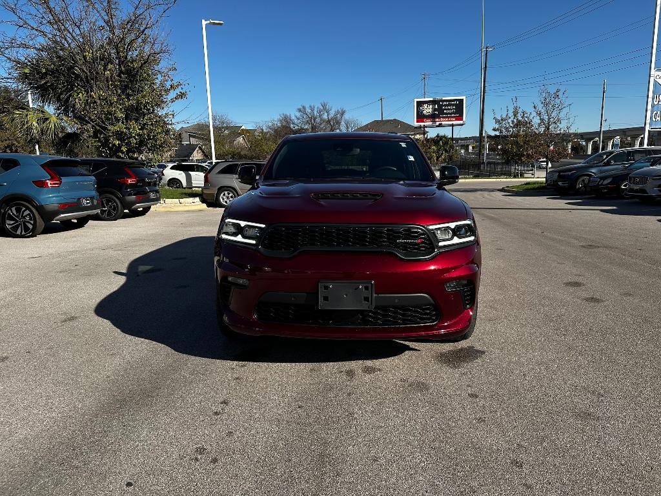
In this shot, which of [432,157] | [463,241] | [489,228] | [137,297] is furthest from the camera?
[432,157]

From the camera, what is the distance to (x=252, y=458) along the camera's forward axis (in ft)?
7.38

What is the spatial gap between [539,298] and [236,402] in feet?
11.2

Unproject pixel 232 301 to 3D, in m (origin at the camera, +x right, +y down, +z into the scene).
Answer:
(-0.66, 0.36, 3.07)

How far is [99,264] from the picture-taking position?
260 inches

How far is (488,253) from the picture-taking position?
723 cm

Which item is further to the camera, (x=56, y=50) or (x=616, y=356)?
(x=56, y=50)

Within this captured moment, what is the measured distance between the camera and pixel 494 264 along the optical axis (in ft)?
21.1

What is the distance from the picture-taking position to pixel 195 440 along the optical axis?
240 cm

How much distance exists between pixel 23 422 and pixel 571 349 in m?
3.70

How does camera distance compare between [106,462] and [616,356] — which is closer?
[106,462]

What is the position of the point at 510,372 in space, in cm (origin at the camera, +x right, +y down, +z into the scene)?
(123, 85, 312)

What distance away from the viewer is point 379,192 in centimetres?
331

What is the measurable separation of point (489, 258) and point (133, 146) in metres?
14.5

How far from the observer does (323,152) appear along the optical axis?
177 inches

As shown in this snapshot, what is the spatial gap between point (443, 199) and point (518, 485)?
190cm

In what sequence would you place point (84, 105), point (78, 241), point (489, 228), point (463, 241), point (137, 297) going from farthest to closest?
point (84, 105) > point (489, 228) > point (78, 241) > point (137, 297) > point (463, 241)

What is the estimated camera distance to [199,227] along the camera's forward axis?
413 inches

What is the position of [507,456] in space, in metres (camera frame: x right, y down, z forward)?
(0.87, 1.02, 2.24)

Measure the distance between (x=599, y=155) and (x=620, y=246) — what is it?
1403 centimetres

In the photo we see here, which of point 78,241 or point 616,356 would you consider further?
point 78,241

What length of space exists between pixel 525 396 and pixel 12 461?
2.82 meters

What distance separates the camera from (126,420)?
8.52 ft
